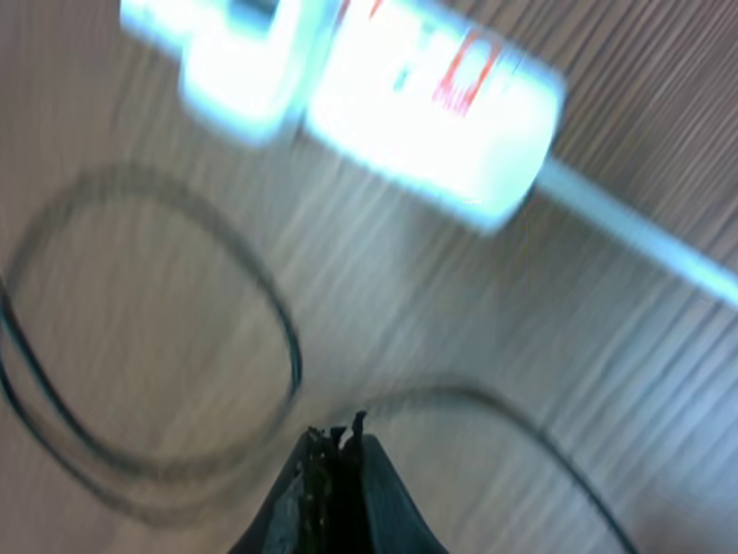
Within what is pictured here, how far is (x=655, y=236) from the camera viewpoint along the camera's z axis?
23.6cm

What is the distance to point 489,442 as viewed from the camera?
0.887 ft

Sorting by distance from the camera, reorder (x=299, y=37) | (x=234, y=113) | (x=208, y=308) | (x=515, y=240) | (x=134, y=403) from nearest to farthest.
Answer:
(x=299, y=37) → (x=234, y=113) → (x=515, y=240) → (x=208, y=308) → (x=134, y=403)

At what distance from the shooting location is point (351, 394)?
276 millimetres

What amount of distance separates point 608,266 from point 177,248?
0.223 metres

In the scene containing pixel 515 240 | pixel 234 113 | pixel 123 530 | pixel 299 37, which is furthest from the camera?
pixel 123 530

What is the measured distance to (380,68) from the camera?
0.212m

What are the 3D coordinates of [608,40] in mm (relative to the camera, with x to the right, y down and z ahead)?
(105, -104, 222)

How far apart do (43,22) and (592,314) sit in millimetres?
323

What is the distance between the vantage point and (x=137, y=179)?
26.7 centimetres

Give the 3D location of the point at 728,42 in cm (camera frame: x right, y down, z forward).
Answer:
(15.3, -10.0, 21.7)

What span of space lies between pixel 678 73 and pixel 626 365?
13.7cm

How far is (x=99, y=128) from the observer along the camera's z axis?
26.5 cm

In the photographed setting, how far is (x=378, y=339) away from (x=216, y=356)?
0.095 meters

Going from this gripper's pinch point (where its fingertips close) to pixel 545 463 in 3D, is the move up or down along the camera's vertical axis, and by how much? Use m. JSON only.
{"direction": "down", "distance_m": 0.065}

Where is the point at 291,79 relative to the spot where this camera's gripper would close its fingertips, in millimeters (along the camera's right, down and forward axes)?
(-27, -112, 100)

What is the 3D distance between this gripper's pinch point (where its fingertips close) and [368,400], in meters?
0.184

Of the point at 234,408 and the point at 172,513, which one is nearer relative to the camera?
the point at 234,408

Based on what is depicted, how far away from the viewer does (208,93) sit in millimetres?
207

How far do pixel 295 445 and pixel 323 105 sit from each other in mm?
187

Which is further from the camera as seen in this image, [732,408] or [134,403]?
[134,403]

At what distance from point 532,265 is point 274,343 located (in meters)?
0.142

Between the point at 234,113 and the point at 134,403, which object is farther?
the point at 134,403

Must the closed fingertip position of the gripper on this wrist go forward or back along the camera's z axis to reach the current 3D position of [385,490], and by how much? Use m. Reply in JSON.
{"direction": "back", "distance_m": 0.026}

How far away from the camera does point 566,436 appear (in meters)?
0.263

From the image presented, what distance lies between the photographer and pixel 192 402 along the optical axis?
0.292 metres

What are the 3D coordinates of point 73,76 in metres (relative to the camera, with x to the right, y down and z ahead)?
(-0.160, -0.108, 0.261)
